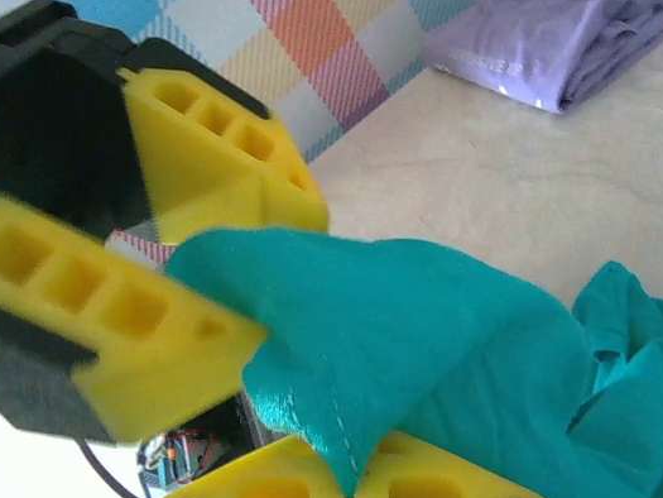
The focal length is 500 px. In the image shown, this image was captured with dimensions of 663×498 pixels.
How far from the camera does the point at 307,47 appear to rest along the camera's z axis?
26.21 inches

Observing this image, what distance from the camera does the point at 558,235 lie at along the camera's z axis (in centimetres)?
41.0

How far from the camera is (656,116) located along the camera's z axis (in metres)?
0.42

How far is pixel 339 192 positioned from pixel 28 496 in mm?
540

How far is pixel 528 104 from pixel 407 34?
26.9 cm

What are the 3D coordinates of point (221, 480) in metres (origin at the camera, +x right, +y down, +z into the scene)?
(-0.015, 0.032, 0.068)

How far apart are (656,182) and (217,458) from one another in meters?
0.46

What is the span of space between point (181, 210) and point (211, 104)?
0.108ft

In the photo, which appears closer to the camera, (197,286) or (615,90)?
(197,286)

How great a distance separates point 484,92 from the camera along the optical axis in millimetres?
572

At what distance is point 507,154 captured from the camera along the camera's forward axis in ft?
1.63

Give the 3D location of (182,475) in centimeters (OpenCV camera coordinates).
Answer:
(-14.6, 22.2, 48.0)

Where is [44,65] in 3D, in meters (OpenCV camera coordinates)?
(-0.071, -0.046, 0.125)

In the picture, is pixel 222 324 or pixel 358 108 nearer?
pixel 222 324

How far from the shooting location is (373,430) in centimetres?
7.2

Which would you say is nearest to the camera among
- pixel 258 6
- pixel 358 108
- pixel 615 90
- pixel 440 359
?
pixel 440 359

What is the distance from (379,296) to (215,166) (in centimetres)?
6.7

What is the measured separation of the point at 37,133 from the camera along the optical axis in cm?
12.8

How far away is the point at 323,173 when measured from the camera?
2.167ft

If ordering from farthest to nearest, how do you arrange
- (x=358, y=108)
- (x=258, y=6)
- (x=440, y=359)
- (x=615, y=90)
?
(x=358, y=108)
(x=258, y=6)
(x=615, y=90)
(x=440, y=359)

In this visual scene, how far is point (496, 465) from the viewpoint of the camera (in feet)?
0.32
